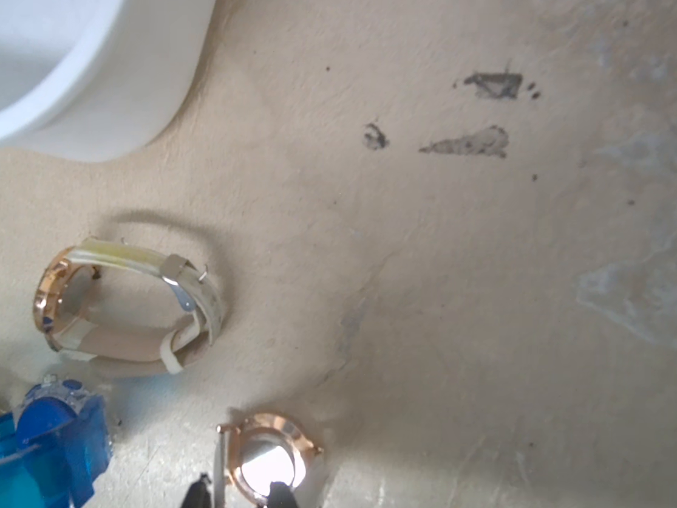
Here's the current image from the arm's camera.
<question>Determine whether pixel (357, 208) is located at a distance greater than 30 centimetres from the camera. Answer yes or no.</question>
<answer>no</answer>
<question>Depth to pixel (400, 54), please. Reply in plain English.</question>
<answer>Judging by eye, pixel (400, 54) is 14.9 centimetres from the camera.</answer>
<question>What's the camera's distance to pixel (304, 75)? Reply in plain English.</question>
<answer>The depth at pixel (304, 75) is 14.9 centimetres.</answer>
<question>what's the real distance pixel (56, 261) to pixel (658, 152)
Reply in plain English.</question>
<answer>The straight-line distance between pixel (56, 261) and pixel (658, 152) is 18.7 centimetres.</answer>
